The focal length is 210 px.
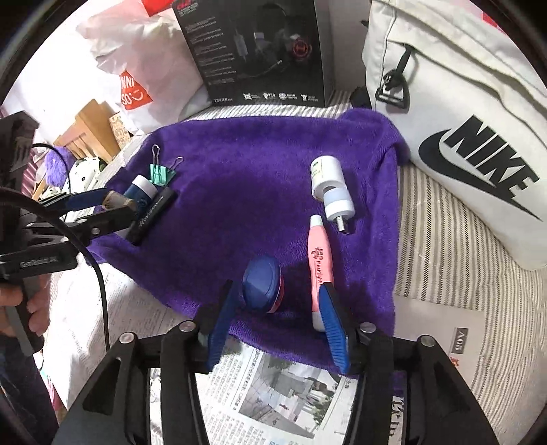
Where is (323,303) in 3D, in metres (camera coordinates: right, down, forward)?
(0.024, 0.038, 0.106)

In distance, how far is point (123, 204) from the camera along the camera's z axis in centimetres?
14.8

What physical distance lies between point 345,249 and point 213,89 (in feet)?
1.126

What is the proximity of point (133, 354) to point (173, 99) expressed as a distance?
387 millimetres

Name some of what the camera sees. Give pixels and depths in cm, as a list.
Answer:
- pink flashlight (320,260): 14.6 cm
- white USB light (332,192): 15.9 cm
- blue-capped jar (263,284): 12.3 cm
- striped bed (444,246): 14.6 cm
- black stick (154,214): 20.7 cm

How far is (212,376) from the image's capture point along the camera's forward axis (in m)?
0.133

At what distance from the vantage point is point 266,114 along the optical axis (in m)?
0.283

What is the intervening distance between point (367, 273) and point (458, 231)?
119 mm

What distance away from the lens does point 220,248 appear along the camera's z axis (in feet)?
0.595

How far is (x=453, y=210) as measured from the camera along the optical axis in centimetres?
15.9

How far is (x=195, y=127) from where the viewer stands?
9.72 inches

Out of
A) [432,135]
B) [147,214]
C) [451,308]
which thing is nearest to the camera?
[451,308]

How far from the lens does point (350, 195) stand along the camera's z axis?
0.585ft

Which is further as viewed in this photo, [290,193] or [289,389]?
[290,193]

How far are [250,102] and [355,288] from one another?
0.324m

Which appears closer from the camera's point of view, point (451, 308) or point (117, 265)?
point (451, 308)

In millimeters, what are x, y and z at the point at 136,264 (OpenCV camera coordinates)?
(-144, 32, 177)

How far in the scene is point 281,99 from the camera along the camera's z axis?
0.281 metres
